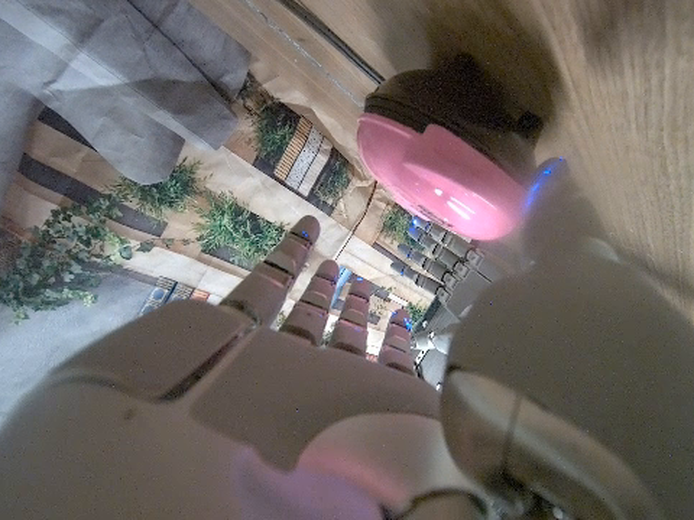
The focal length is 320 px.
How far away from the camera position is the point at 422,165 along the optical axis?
5.98 inches

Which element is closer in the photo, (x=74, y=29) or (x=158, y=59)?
(x=74, y=29)

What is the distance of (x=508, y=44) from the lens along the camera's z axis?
138mm

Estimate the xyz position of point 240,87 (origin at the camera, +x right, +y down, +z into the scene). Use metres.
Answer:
(-0.178, -0.272, 0.579)

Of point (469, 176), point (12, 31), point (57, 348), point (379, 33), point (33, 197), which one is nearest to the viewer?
point (469, 176)

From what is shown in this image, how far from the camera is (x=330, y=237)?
2.545 ft

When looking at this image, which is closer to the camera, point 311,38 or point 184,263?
point 311,38

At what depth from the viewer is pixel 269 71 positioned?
23.15 inches

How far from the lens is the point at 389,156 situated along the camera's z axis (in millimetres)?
179

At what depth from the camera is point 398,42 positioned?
20.2 centimetres

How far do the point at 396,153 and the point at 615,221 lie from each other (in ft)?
0.632

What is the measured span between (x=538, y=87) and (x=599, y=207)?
0.131 meters

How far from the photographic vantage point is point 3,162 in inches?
20.15

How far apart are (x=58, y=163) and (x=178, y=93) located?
0.198m

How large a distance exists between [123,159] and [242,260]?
25.2cm

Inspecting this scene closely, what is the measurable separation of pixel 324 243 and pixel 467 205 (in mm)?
625

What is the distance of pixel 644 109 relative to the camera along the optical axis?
4.74 inches

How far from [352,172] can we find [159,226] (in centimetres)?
38.7

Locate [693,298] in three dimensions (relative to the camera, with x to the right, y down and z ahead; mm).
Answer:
(328, 33, 278)

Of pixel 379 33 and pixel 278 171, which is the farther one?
pixel 278 171

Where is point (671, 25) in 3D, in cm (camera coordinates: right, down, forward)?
(9.4, -6.3, 8.8)

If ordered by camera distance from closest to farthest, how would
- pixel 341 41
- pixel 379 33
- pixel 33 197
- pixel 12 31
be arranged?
pixel 379 33, pixel 341 41, pixel 12 31, pixel 33 197

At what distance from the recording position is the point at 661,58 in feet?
0.321
